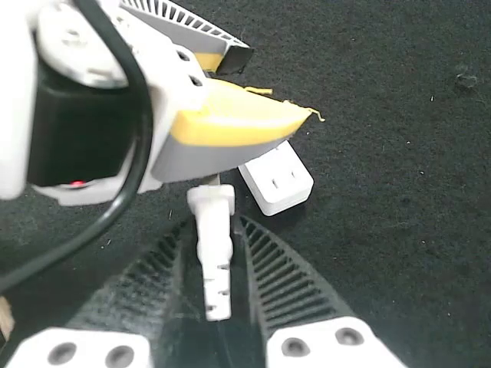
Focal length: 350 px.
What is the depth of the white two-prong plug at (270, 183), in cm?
19.6
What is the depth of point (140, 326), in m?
0.080
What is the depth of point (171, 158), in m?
0.096
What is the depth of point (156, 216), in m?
0.197
